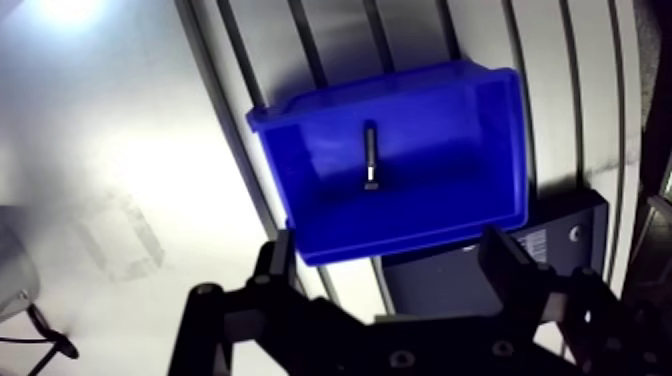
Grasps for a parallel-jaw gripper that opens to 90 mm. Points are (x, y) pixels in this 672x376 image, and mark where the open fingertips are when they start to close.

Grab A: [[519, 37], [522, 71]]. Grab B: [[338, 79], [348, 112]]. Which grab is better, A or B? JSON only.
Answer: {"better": "B", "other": "slips"}

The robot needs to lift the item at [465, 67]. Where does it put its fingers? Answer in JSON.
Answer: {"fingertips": [[377, 52], [403, 119]]}

